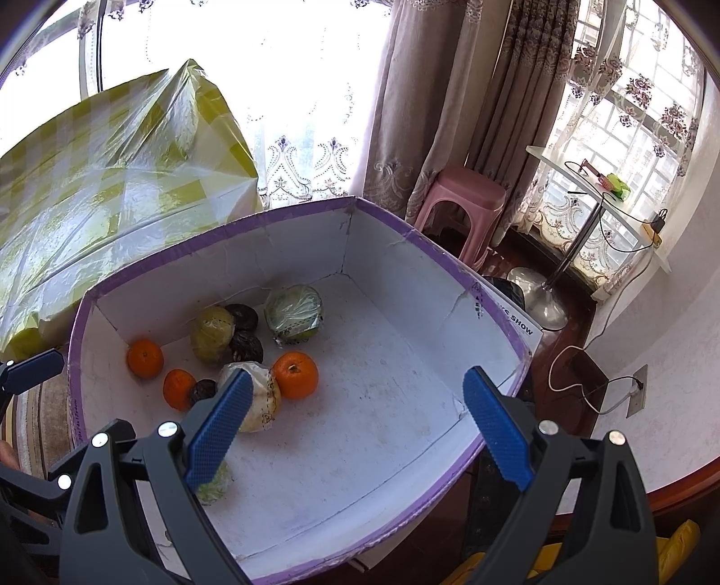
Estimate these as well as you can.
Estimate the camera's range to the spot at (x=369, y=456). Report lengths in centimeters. Looks like 22.2 cm.
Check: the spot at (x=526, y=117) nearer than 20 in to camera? No
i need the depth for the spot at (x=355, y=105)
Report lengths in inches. Estimated at 34.0 in.
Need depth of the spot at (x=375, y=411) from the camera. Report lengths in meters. Looks like 0.252 m.
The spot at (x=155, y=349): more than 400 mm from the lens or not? No
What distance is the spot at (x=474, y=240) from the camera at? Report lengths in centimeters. Somewhere near 100.7 cm.
